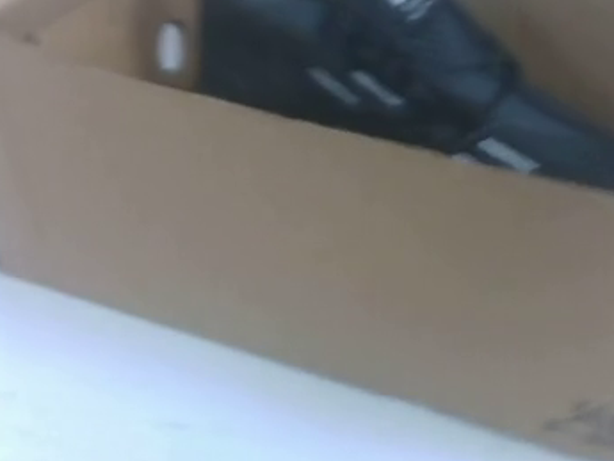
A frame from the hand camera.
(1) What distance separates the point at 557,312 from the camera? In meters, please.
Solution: 0.358 metres
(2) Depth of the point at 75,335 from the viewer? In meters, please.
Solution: 0.458 metres
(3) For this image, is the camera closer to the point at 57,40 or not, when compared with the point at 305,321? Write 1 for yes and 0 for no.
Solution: 0
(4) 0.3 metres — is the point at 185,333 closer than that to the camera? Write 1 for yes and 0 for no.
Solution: 0
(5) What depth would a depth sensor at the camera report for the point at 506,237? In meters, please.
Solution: 0.348 metres
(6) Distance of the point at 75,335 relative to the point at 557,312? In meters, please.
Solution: 0.209 metres
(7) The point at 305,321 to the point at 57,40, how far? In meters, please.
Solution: 0.192 metres
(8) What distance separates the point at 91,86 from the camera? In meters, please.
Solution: 0.388 metres
